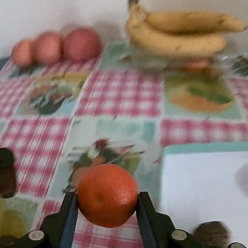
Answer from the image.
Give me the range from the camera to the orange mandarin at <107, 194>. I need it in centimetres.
Approximately 10.7 cm.
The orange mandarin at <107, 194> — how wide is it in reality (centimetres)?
Approximately 3.5 cm.
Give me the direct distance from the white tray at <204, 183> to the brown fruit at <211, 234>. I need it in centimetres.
Approximately 6.9 cm.
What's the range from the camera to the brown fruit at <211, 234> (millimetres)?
Approximately 137 mm.
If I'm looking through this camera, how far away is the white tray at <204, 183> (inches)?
Approximately 7.6 in.
